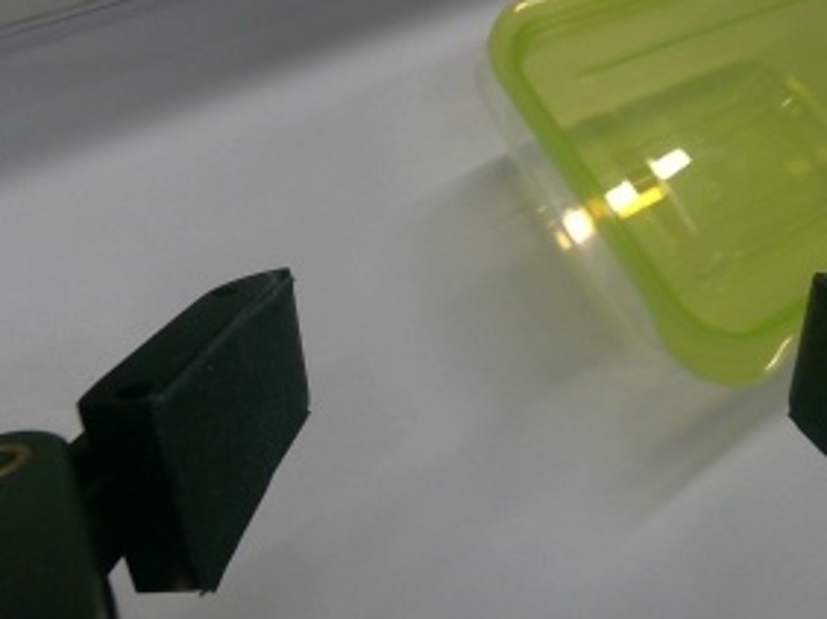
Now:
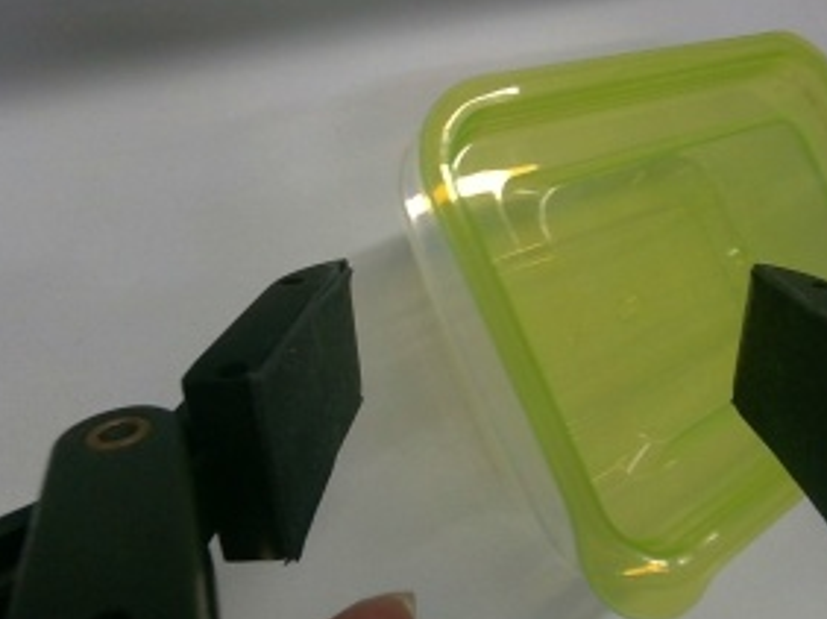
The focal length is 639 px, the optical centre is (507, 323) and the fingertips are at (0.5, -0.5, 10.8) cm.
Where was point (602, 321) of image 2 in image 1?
[691, 203]
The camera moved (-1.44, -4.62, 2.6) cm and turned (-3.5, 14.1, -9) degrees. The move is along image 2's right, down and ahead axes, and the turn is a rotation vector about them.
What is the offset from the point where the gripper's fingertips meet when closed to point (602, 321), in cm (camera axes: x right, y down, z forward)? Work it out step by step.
In image 1: (691, 203)
Lens distortion: small
Corrected for the turn = (691, 203) rotated by (3.5, -14.1, 9) degrees = (549, 185)
Parallax in y = 185 - 321 = -136 px
Pixels from centre = 185 - 323 = -138 px
Depth = (focal length * move down - pixels from centre * move ahead) / parallax = (639 * (-4.62) - (-138) * 2.6) / (-136) = (-2952.18 - (-358.8)) / (-136) = -2593.38 / (-136) = 19.1 cm
Right of the camera = (x - centre x) * depth / focal length = (602 - 507) * 19.1 / 639 = 2.8 cm
Down from the camera = (y - centre y) * depth / focal length = (321 - 323) * 19.1 / 639 = -0.1 cm
Offset = (right, down, depth) - fingertips = (2.8, -0.1, 19.1) - (0.5, -0.5, 10.8) = (2.3, 0.4, 8.3) cm
Would the fingertips close on that exact spot? no
